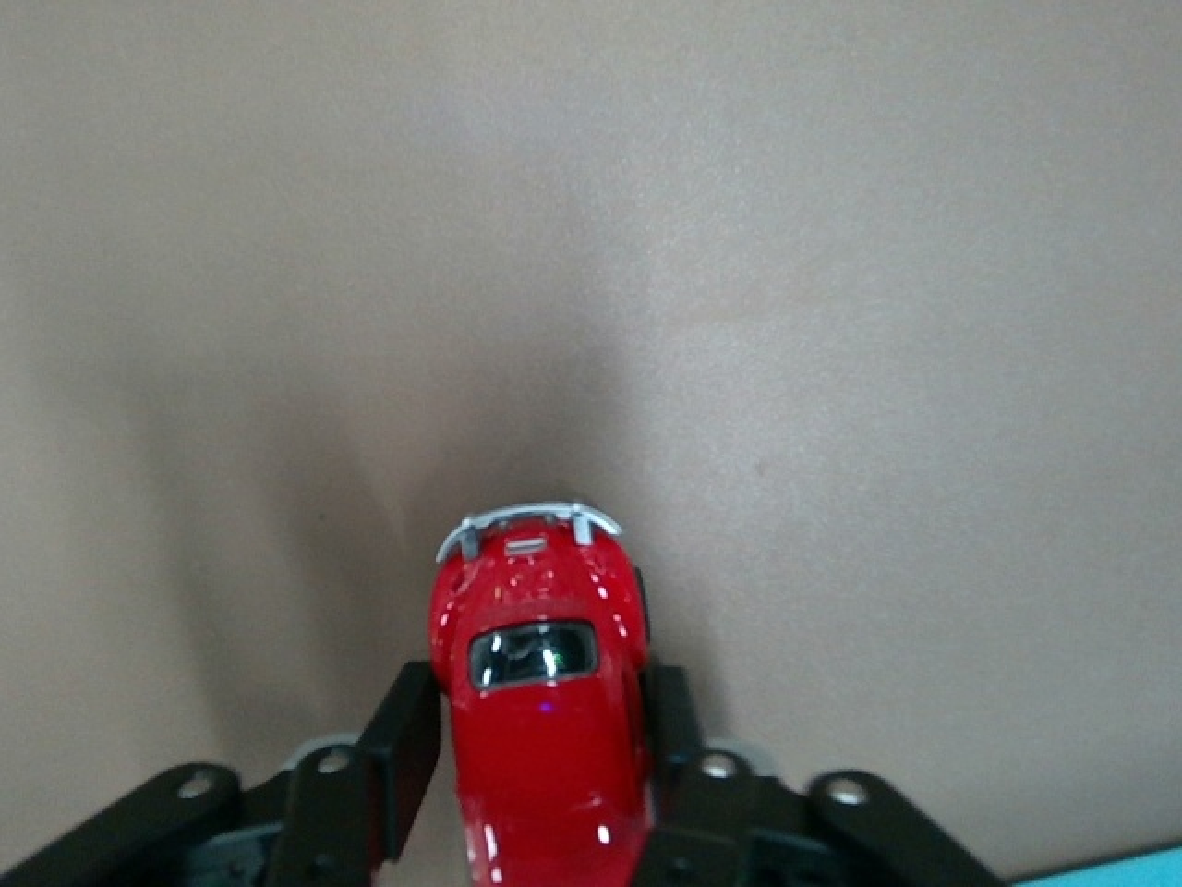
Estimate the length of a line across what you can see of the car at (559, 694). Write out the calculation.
True size ≈ 3.6 cm
Opposite edges: (448, 696), (640, 693)
Size in pixels = √((640 − 448)² + (696 − 693)²) = 192 px
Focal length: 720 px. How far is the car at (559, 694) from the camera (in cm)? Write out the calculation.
Distance from the camera = focal length × true size ÷ size in pixels = 720 × 3.6 ÷ 192 = 13.5 cm
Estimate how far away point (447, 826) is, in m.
0.166
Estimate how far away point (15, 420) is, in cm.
15.3
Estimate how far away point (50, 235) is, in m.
0.149
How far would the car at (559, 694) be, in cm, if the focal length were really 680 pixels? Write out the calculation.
Distance from the camera = focal length × true size ÷ size in pixels = 680 × 3.6 ÷ 192 = 12.8 cm
